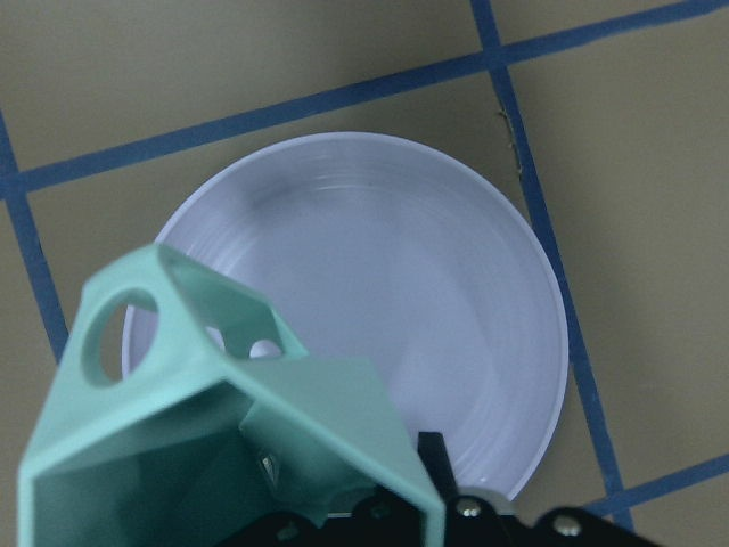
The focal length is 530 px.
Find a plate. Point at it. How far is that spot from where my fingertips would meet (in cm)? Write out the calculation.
Where the fingertips would meet: at (408, 465), depth ≈ 16.0 cm
Plate: at (395, 261), depth ≈ 26.0 cm
Forward = object depth - fingertip depth = 26.0 - 16.0 = 10.0 cm
Right of the fingertips ≈ 0.1 cm
Down from the fingertips ≈ -6.4 cm
Distance = √(forward² + right² + down²) = √(10.0² + 0.1² + (-6.4)²) = 11.9 cm
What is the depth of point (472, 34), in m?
0.266
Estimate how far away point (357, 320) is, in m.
0.260
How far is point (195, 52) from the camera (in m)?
0.254
